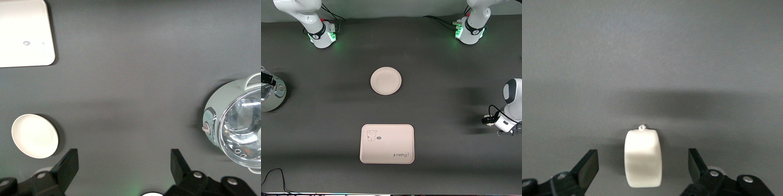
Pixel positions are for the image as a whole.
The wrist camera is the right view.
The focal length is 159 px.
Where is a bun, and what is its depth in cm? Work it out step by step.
Pixel: (642, 158)
Edge pixels: (641, 125), (644, 187)
Size in the image = √((644 − 641)² + (187 − 125)²) = 62 px
Physical size ≈ 6.5 cm
Distance from the camera = focal length × physical size / size in the image = 159 × 6.5 / 62 = 16.7 cm
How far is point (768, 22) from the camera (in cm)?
16.3
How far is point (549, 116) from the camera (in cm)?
19.1
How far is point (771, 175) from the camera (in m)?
0.191
